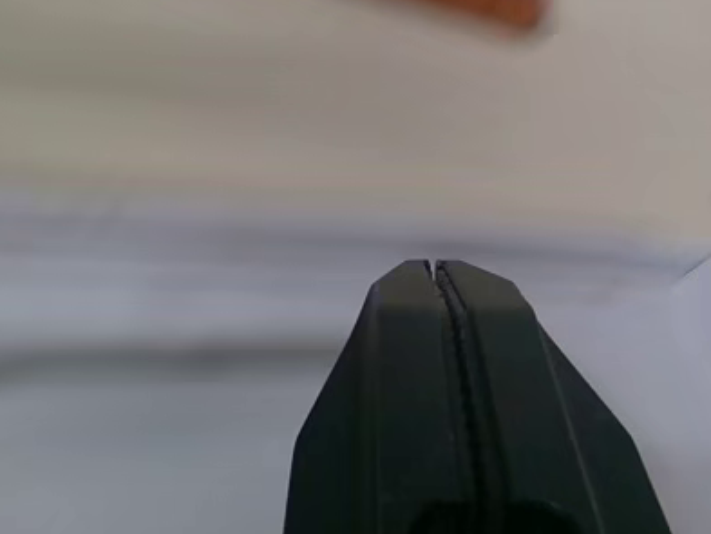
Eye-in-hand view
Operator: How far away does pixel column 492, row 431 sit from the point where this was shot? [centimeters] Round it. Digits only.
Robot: 6
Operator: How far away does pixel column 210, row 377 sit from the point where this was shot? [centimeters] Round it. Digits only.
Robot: 11
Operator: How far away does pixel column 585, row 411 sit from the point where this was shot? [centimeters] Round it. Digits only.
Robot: 7
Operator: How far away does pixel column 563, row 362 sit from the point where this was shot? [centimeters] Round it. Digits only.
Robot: 7
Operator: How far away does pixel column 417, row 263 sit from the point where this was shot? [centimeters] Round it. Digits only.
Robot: 9
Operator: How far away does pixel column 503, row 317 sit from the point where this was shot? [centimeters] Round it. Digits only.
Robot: 7
